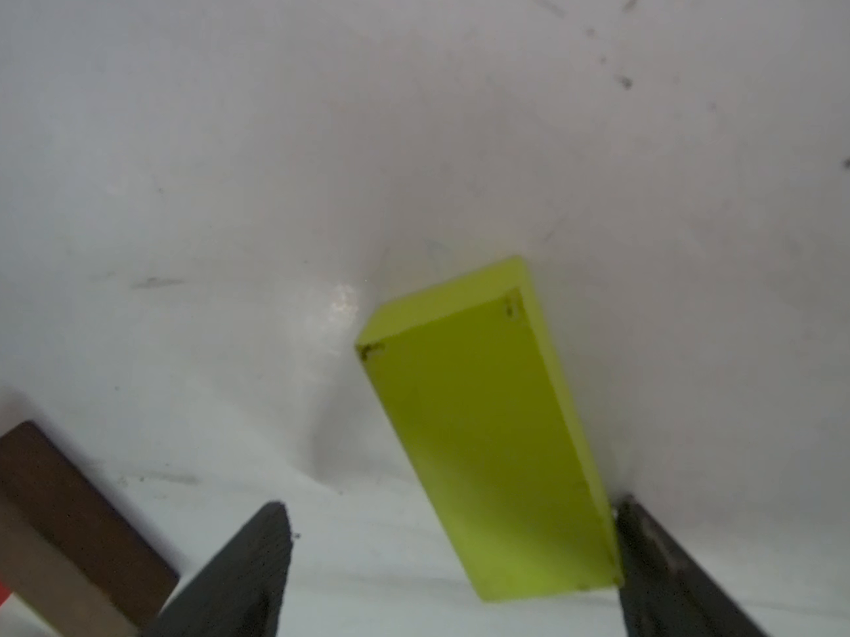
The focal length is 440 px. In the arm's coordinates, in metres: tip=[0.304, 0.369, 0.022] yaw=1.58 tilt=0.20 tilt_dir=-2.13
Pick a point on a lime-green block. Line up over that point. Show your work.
Lime-green block: pixel (457, 355)
Where the gripper would land: (445, 529)
Offset right in the picture ≈ 0.003 m
Offset up in the picture ≈ 0.045 m
Picture right, in the arm's axes = (cos(yaw), sin(yaw)) = (cos(1.58), sin(1.58)) = (-0.009, 1.000)
Picture up, in the arm's axes = (-sin(yaw), cos(yaw)) = (-1.000, -0.009)
Move = offset right × picture right + offset up × picture up = 0.003 × (-0.009, 1.000) + 0.045 × (-1.000, -0.009) = (-0.045, 0.003) m
Target = tip + move = (0.304, 0.369) + (-0.045, 0.003) = (0.259, 0.372) m
Distance to move = √((-0.045)² + 0.003²) = 0.045 m
Lined up before the move (within 0.02 m)? 0.045 ≥ 0.02, so no
